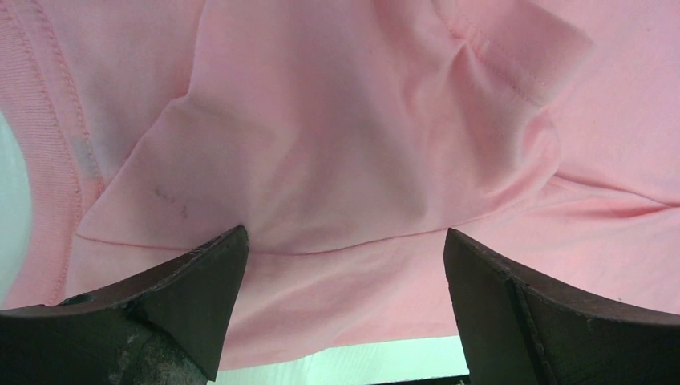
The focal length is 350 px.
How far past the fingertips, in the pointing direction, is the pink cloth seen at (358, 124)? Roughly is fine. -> About 3 centimeters.
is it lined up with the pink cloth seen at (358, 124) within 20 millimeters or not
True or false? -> False.
